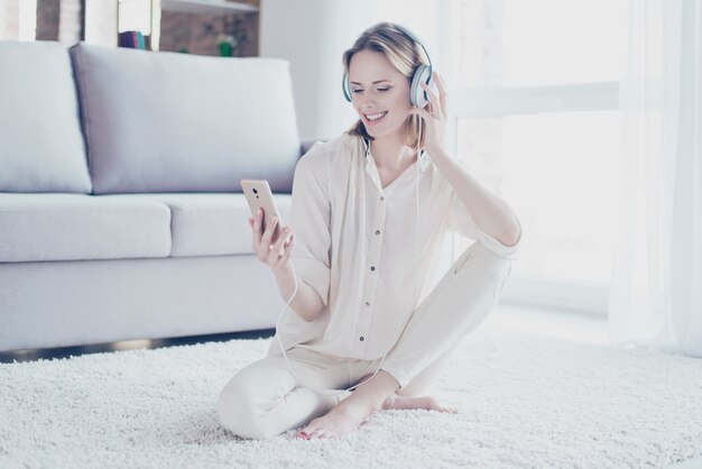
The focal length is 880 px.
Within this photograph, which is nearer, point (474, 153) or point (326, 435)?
point (326, 435)

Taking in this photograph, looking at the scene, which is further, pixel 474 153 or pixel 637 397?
pixel 474 153

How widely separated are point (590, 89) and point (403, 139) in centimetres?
188

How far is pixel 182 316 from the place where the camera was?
106 inches

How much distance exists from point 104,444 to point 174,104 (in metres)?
1.85

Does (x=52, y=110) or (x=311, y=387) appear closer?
(x=311, y=387)

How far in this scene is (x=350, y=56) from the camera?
6.25 ft

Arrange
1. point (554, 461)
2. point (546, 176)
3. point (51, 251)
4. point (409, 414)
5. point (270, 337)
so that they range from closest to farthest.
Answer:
point (554, 461), point (409, 414), point (51, 251), point (270, 337), point (546, 176)

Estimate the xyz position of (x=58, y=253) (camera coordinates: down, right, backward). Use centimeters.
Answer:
(5, -81, -244)

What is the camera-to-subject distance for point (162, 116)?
321cm

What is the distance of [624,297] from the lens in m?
3.05

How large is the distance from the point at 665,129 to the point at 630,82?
0.74ft

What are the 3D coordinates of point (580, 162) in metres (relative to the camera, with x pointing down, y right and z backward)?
(-0.32, 1.03, -3.94)

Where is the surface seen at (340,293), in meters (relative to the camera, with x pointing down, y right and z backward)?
(0.12, -0.02, -1.87)

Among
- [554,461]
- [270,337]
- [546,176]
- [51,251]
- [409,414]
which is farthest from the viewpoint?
[546,176]

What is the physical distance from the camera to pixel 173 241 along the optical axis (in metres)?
2.67

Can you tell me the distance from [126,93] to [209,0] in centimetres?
171

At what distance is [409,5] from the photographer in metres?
4.18

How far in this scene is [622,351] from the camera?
2832 millimetres

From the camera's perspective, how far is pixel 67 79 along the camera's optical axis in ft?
10.3

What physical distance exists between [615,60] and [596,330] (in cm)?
115

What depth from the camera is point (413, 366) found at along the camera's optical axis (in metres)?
1.82

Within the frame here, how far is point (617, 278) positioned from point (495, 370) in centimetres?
88
